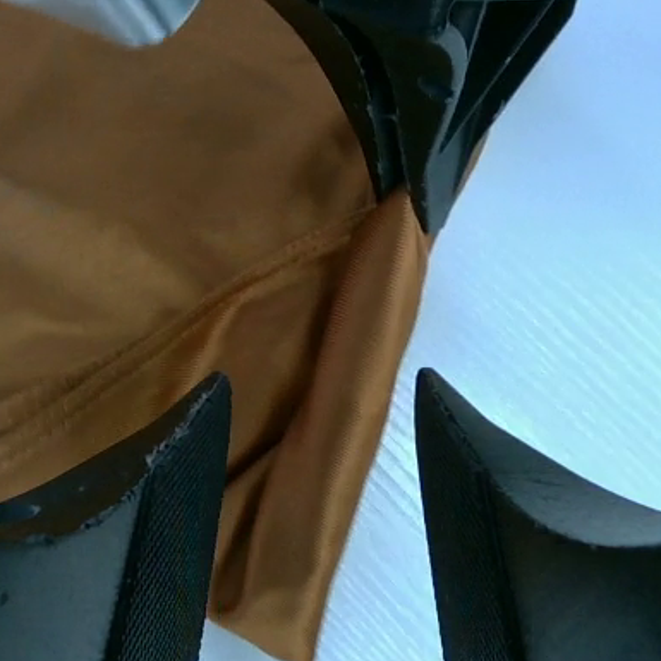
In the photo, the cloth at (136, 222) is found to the left of the gripper.
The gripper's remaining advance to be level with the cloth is 77 mm.
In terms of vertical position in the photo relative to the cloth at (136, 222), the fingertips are further down.
